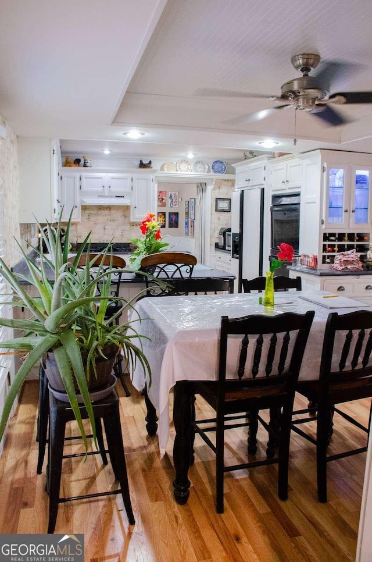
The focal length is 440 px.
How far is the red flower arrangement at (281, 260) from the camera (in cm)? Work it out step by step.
Endpoints: (289, 244), (273, 275)
Actual span ≈ 20.4 cm
Span in pixels = sqrt((289 - 273)^2 + (275 - 244)^2) = 35 px
Depth = focal length * actual span / span in pixels = 440 * 20.4 / 35 = 256.5 cm
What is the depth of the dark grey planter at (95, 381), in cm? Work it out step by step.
Endpoints: (45, 375), (114, 375)
Actual span ≈ 27.9 cm
Span in pixels = 114 - 45 = 69 px
Depth = focal length * actual span / span in pixels = 440 * 27.9 / 69 = 177.9 cm
